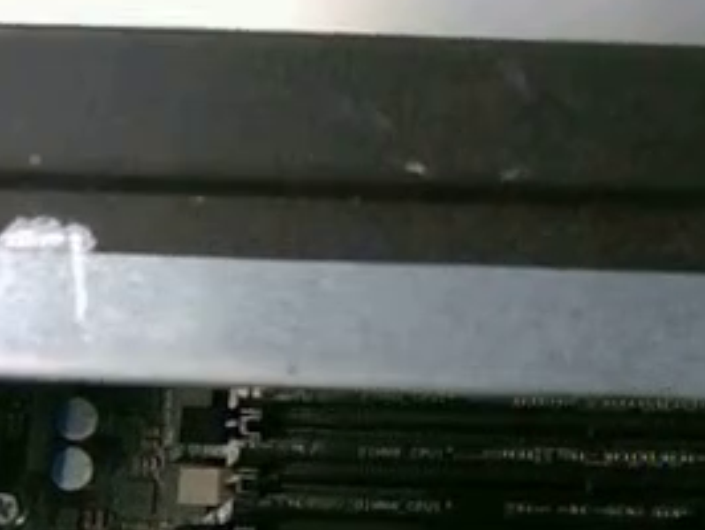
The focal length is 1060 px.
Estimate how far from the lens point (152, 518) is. ~21.1 cm
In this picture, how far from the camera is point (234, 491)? ~19.6 cm
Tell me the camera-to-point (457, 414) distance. ~20.1 cm
